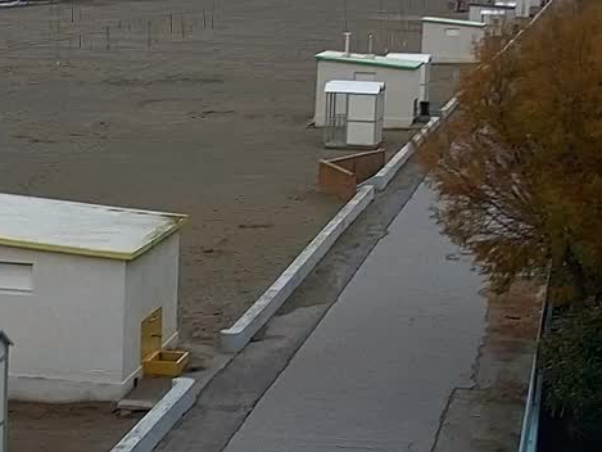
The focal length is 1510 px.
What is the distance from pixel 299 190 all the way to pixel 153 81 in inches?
799

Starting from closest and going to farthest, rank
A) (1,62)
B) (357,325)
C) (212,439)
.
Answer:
1. (212,439)
2. (357,325)
3. (1,62)

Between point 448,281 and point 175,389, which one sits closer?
point 175,389

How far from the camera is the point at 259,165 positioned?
100 feet

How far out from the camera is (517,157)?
14879 millimetres

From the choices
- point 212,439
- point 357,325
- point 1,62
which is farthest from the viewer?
point 1,62

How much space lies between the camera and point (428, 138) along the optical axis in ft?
51.7

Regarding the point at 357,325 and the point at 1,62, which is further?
the point at 1,62

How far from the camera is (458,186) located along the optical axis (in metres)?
15.1

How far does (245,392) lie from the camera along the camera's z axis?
14.6 meters

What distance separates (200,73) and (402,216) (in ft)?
87.4

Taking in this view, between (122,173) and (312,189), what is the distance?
12.8 feet

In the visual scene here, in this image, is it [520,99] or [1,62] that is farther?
[1,62]

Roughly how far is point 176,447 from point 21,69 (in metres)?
38.2

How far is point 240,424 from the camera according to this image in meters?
13.6

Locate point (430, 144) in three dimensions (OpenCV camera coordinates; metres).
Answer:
(1.30, -0.83, 15.43)

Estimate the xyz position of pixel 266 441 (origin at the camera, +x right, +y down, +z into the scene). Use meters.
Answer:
(-0.31, 1.87, 13.17)

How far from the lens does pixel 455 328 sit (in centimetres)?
1713

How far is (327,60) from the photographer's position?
36228 mm

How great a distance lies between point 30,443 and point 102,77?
34.6 m

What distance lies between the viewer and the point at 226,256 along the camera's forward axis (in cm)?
2178

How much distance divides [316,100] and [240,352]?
21.3m

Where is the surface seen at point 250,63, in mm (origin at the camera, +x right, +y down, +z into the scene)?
(-1786, -5788, 53664)
